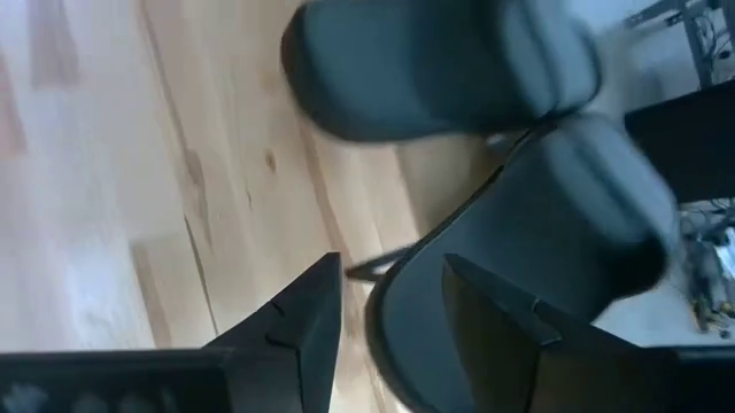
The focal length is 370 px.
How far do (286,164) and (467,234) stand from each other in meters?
0.224

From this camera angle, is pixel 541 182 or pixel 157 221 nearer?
pixel 541 182

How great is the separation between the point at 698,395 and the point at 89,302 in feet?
1.119

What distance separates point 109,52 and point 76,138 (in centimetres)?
7.7

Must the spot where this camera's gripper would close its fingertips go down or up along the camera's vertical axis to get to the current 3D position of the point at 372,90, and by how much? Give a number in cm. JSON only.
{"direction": "up", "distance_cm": 8.0}

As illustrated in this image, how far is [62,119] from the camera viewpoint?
0.930ft

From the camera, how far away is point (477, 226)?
19.3 centimetres

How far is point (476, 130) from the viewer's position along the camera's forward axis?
0.235 metres

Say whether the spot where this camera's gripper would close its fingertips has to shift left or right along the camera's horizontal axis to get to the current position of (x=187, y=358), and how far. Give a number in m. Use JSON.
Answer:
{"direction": "left", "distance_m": 0.028}

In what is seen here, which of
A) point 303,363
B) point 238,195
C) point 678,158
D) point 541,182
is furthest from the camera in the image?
point 678,158

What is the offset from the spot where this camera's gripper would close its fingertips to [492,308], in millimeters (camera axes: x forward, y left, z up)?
(-36, -14, -2)

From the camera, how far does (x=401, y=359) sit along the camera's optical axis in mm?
153

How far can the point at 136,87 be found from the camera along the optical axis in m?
0.310

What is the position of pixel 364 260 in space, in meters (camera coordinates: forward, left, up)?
(0.392, 0.001, -0.059)

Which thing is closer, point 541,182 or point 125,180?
point 541,182

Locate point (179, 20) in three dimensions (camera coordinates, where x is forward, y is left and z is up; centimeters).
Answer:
(33.4, 16.7, 16.6)

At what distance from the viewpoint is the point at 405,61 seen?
21.5cm

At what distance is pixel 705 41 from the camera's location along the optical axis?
2.286 metres

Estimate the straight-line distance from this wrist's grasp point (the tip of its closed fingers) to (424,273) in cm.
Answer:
6.3

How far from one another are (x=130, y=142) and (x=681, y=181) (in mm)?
2684

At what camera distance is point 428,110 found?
21.6cm

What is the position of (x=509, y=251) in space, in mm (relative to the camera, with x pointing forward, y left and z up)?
(197, -76, -25)

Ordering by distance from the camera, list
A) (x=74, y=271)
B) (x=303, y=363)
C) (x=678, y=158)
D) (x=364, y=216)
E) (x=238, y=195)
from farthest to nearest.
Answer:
1. (x=678, y=158)
2. (x=364, y=216)
3. (x=238, y=195)
4. (x=74, y=271)
5. (x=303, y=363)

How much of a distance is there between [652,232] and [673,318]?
2.735 meters

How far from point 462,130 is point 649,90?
3010 millimetres

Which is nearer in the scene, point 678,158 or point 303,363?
point 303,363

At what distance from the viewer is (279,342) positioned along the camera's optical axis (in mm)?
61
